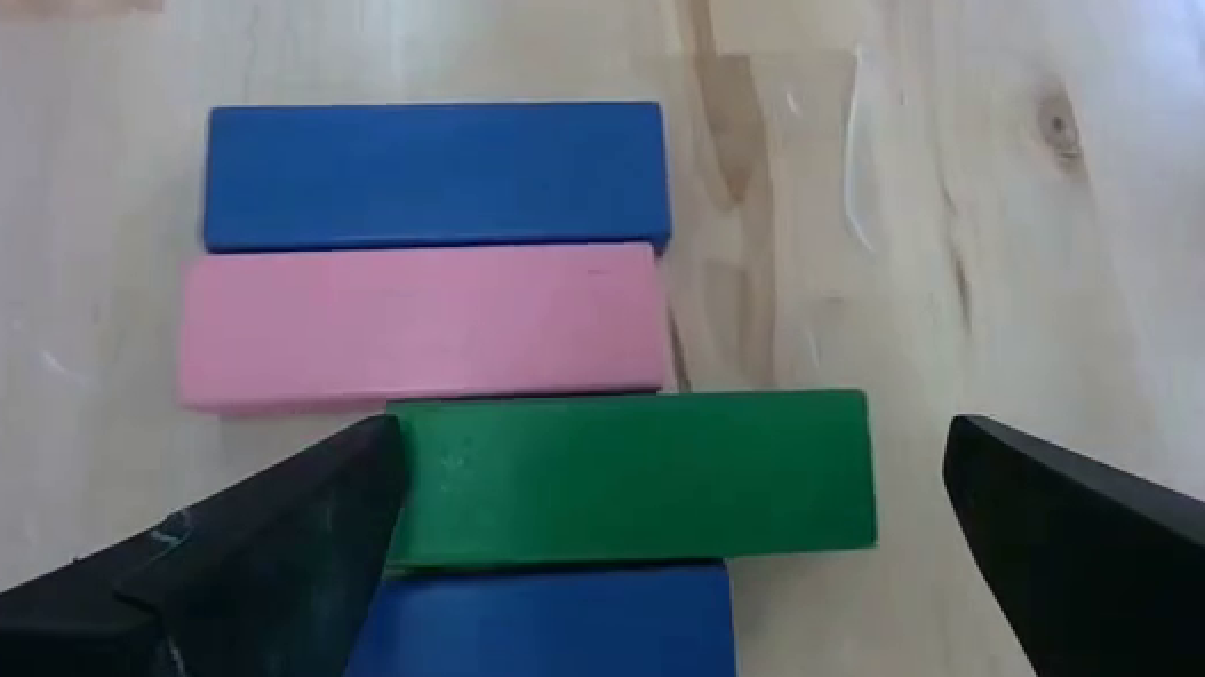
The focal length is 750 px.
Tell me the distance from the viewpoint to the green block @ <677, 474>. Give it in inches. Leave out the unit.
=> 4.4
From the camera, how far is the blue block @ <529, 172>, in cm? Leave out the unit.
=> 12.1
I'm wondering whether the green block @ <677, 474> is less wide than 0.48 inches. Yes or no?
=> No
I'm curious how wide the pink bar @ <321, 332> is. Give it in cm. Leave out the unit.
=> 2.3
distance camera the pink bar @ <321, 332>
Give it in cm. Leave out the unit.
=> 11.3
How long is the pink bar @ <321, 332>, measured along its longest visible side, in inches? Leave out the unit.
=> 2.9
